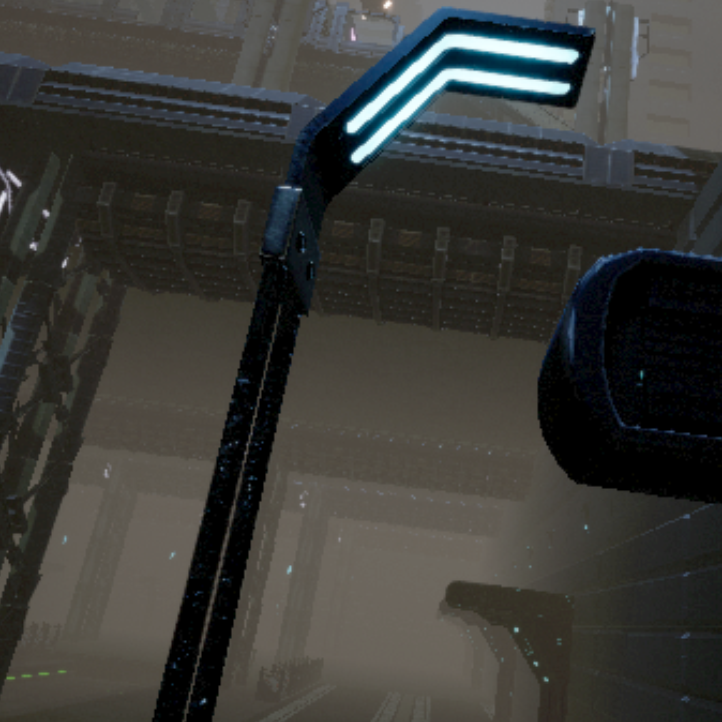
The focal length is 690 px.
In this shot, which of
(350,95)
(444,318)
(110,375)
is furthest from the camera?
(110,375)

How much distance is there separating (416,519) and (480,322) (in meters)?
33.4

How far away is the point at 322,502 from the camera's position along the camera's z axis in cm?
4769

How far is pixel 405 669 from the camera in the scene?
56.5m

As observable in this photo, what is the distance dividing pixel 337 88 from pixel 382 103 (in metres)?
32.3

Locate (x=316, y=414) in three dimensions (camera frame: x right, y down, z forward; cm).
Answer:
(-177, 246, 3159)

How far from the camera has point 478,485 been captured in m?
32.2

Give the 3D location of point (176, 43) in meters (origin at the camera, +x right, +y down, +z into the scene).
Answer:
(-7.81, -14.06, 33.19)

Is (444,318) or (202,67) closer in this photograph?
(444,318)

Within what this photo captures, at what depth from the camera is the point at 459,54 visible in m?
2.52

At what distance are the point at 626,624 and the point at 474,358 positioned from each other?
10617 millimetres

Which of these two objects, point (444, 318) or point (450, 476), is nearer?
point (444, 318)

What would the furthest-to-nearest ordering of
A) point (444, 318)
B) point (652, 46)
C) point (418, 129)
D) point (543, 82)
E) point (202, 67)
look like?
point (652, 46)
point (202, 67)
point (444, 318)
point (418, 129)
point (543, 82)

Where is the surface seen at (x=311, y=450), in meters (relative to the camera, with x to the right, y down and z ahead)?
(-2.07, 4.32, 33.18)

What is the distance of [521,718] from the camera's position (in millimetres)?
26316

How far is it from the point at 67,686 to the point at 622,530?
30.3 meters

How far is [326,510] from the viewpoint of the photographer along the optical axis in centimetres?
4774

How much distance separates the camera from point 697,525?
987 cm

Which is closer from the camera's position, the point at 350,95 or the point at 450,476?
the point at 350,95

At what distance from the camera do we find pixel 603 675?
14.3 m

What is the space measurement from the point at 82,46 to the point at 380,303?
26.0 meters

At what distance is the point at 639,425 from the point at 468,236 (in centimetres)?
1243

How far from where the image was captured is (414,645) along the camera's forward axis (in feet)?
214
